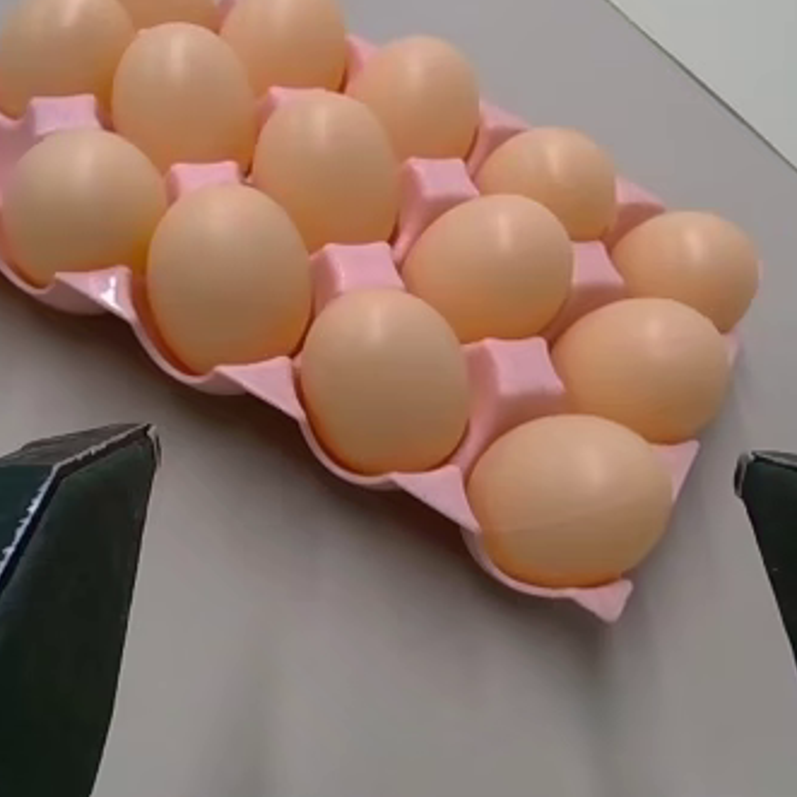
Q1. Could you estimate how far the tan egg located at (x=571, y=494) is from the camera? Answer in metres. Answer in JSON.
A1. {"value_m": 0.205}

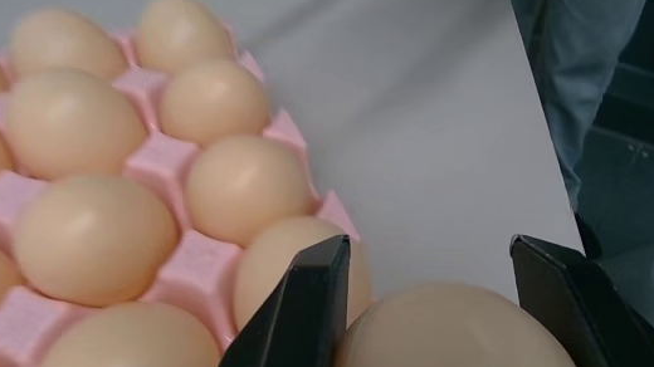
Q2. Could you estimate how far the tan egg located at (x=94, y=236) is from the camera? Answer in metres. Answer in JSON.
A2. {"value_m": 0.131}

